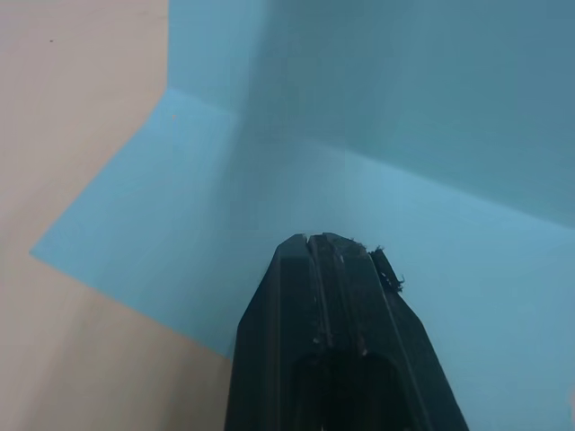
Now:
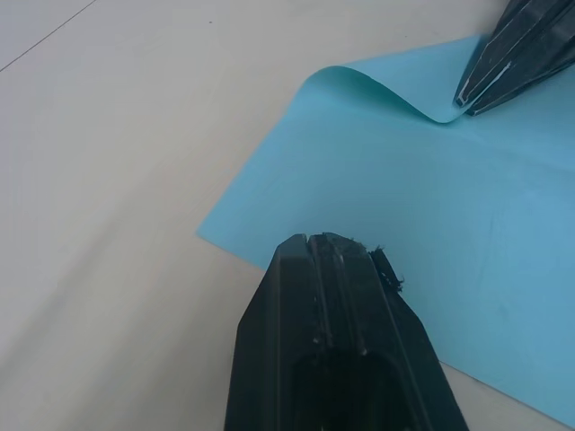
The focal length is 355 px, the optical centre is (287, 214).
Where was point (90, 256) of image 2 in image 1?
out of view
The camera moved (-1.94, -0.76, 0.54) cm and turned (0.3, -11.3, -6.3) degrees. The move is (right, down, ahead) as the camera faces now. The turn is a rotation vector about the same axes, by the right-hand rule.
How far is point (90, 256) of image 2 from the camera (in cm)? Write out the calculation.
Match in image 1: out of view, so can't triangulate
Depth by eye ≈ 12.6 cm
